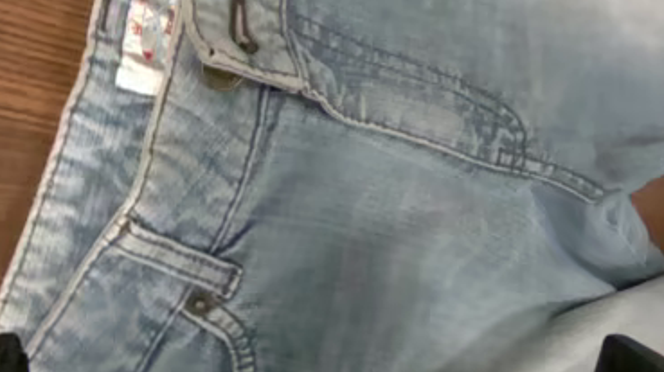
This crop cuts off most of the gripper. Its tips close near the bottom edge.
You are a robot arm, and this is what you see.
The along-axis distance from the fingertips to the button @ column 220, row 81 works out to 0.133 metres.
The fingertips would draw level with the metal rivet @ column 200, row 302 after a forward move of 0.106 metres.
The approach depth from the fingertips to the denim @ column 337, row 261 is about 0.139 metres.
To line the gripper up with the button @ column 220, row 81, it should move 0.034 metres left and 0.003 metres up.
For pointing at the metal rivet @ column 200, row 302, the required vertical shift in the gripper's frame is down.
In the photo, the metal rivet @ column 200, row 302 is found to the left of the gripper.
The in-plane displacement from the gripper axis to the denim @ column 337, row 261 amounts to 0.010 metres right and 0.081 metres down.
